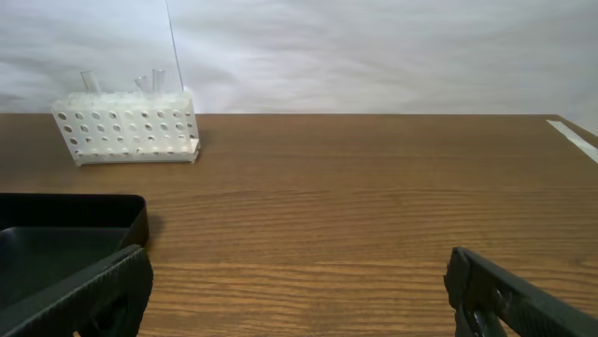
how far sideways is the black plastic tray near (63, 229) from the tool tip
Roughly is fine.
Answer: Best guess: 27cm left.
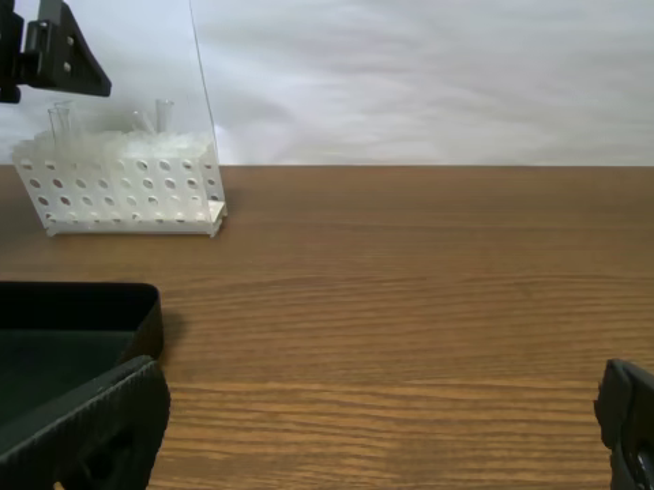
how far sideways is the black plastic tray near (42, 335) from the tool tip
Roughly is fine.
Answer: Best guess: 26cm left.
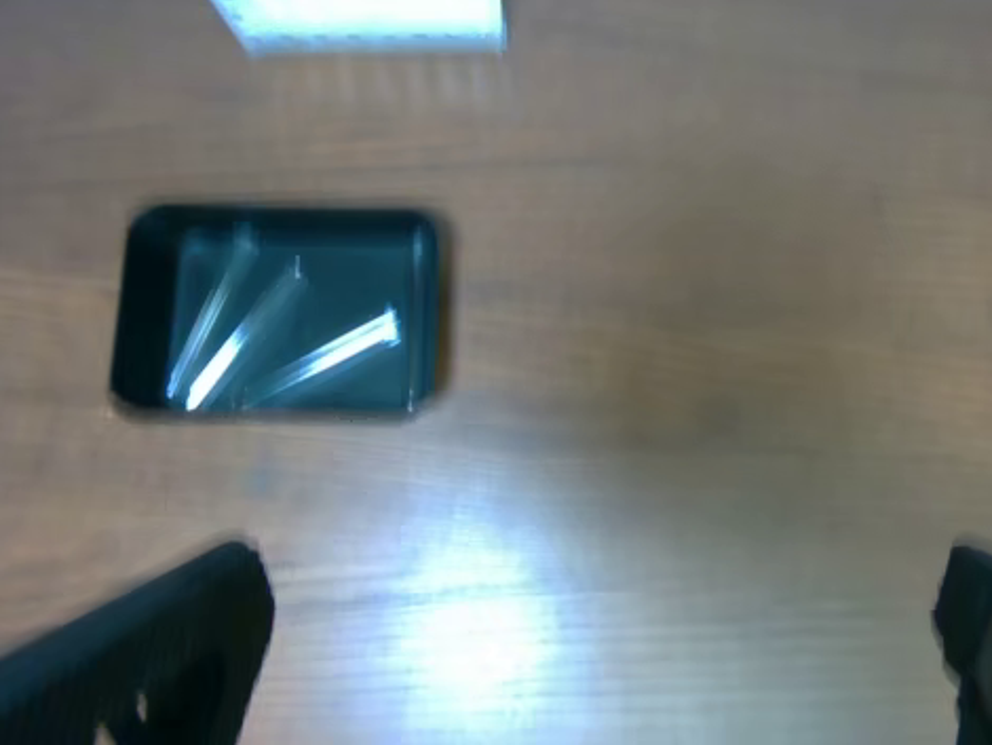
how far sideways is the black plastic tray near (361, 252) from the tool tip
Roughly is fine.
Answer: Best guess: 16cm left.
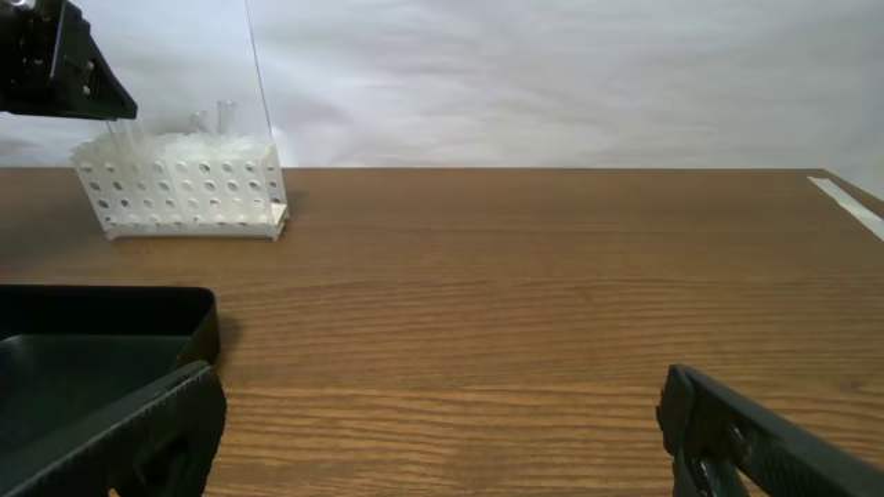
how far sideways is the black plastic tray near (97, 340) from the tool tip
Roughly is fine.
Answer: Best guess: 26cm left.
